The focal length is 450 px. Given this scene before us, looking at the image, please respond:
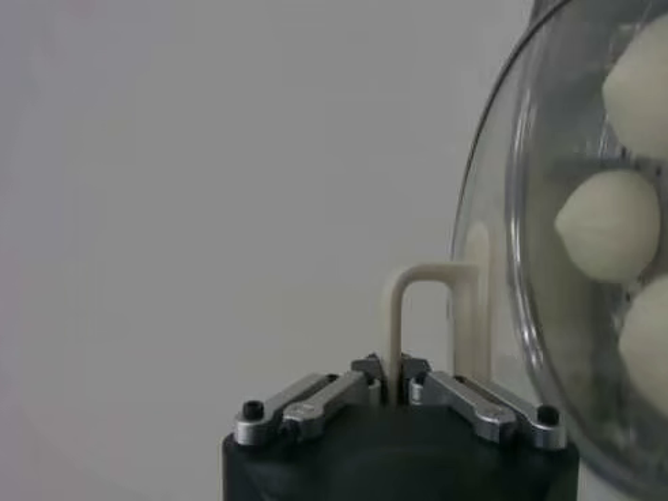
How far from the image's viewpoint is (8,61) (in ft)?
1.97

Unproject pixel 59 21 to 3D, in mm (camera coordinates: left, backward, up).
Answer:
(342, -591, 287)

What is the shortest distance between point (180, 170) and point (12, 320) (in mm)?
297

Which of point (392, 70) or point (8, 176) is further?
point (8, 176)

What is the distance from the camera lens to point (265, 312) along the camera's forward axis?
1.877 ft

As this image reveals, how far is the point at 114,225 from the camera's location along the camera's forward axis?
1.946 feet

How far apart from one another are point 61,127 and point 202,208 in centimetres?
20.5

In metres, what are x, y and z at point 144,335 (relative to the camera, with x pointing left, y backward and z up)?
(0.239, -0.587, -0.108)

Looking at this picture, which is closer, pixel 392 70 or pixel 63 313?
pixel 392 70

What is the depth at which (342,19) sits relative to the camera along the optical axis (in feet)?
1.78

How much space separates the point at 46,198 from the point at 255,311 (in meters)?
0.31

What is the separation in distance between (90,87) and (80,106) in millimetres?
27

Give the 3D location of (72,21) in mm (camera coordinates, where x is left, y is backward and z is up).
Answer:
(325, -589, 286)

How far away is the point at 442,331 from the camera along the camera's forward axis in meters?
0.55

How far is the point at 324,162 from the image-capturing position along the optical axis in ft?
1.86

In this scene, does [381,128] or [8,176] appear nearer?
[381,128]

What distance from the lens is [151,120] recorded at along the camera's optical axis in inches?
22.84

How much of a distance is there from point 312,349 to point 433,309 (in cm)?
15.8

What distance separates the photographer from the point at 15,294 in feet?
2.01

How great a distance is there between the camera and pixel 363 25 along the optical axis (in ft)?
1.77

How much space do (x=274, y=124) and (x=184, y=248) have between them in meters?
0.19
